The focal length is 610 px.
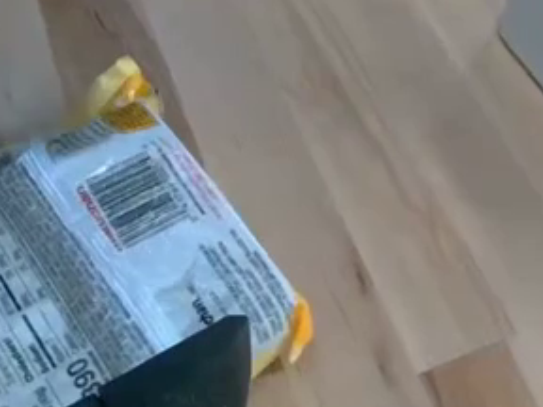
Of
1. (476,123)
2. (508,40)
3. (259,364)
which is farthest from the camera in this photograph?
(508,40)

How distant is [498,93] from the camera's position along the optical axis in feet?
0.96

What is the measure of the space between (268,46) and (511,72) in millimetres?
123

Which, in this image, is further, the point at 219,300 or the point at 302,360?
the point at 302,360

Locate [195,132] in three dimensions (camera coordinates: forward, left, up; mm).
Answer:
(265, 30, 29)

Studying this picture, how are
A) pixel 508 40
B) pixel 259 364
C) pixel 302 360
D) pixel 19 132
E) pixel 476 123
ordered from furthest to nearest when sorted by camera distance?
1. pixel 508 40
2. pixel 476 123
3. pixel 19 132
4. pixel 302 360
5. pixel 259 364

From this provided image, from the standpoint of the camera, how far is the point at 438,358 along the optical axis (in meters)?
0.22

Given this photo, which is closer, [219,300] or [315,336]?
[219,300]

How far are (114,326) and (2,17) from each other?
0.17m

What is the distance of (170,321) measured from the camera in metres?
0.18

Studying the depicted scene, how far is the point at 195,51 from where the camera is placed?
29.2 centimetres

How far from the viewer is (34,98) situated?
0.884ft

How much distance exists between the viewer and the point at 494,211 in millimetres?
253

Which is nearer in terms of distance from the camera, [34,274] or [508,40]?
[34,274]

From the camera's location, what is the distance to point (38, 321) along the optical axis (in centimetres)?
18.5

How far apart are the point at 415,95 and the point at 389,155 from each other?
0.04 m

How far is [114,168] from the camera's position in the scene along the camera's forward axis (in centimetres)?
21.1

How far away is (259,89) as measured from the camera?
0.924 ft

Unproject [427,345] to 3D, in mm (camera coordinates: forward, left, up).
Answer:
(219, -58, -53)

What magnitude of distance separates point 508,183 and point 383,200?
60mm

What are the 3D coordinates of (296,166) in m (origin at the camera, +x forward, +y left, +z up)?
(0.260, -0.012, 0.015)

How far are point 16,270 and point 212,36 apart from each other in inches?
5.95
